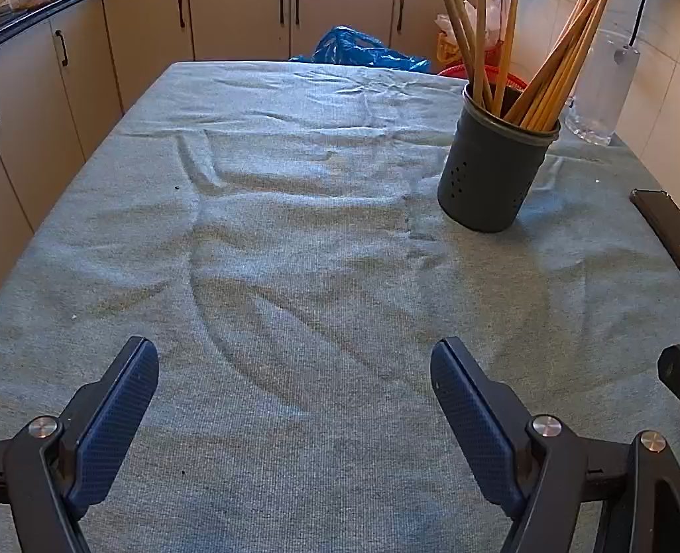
### Between point [554, 425] and point [2, 15], which is at greater depth?
point [2, 15]

### camera to point [274, 20] longer than camera to point [268, 348]?
Yes.

### Work out how far point [283, 469] is from the camera's viewpoint. (in centimeters)
19.0

